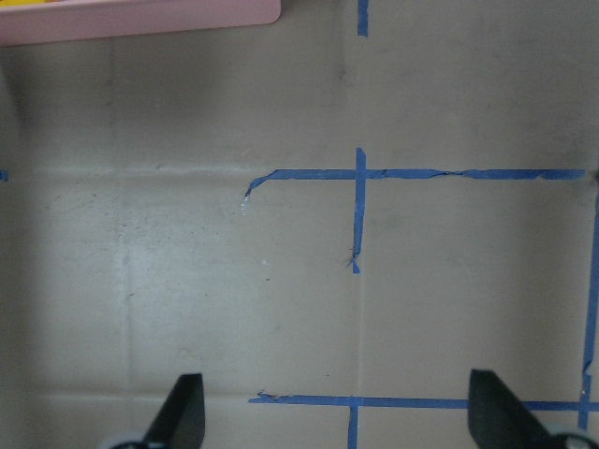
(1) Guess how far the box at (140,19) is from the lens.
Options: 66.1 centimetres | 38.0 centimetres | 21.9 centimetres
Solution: 38.0 centimetres
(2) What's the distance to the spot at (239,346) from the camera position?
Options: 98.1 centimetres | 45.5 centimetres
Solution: 45.5 centimetres
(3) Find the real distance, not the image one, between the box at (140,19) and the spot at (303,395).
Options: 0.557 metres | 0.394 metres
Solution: 0.394 metres
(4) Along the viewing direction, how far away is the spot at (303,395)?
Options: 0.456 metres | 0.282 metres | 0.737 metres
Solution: 0.456 metres
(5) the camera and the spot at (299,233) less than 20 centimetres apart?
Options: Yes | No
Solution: No
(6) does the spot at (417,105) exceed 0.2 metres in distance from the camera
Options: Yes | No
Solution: Yes
